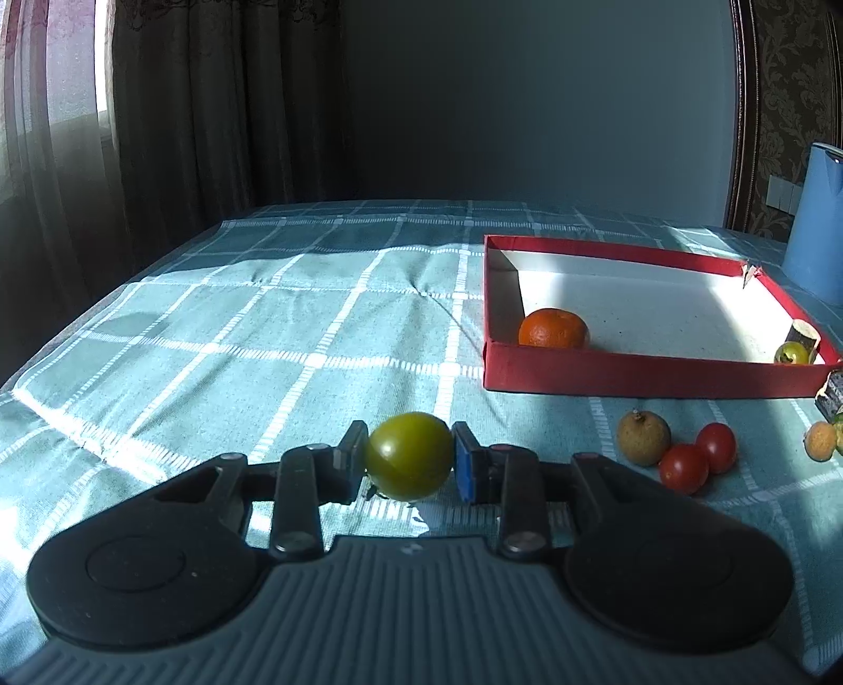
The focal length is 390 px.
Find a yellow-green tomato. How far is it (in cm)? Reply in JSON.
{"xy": [411, 448], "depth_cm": 12.9}
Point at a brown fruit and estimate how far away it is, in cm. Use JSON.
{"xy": [642, 431], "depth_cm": 16.3}
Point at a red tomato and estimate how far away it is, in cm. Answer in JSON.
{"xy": [683, 467], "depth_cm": 14.3}
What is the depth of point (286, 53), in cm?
90.9
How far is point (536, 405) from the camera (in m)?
0.214
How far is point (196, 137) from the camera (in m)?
0.714
